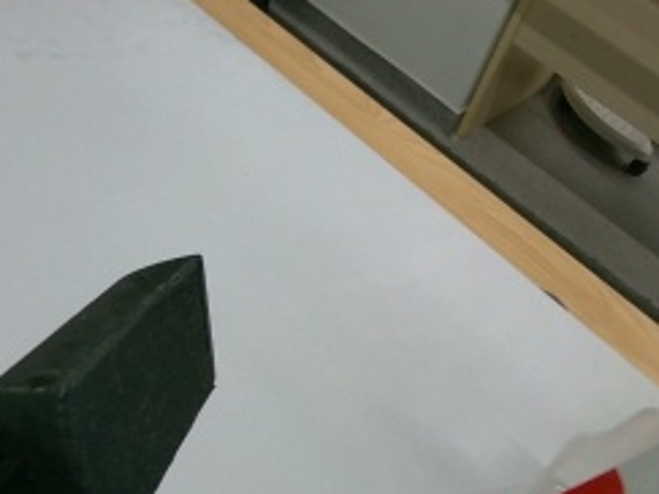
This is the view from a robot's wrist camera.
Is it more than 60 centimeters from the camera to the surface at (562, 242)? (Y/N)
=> Y
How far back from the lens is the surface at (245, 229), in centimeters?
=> The range from the camera to the surface at (245, 229) is 42.7 centimeters.
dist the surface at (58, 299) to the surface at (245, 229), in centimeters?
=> The distance from the surface at (58, 299) to the surface at (245, 229) is 12.4 centimeters.
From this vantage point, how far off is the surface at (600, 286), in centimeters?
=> The range from the camera to the surface at (600, 286) is 50.8 centimeters.
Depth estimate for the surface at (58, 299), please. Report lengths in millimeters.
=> The range from the camera to the surface at (58, 299) is 358 millimeters.
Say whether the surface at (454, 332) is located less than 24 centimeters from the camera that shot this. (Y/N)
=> N
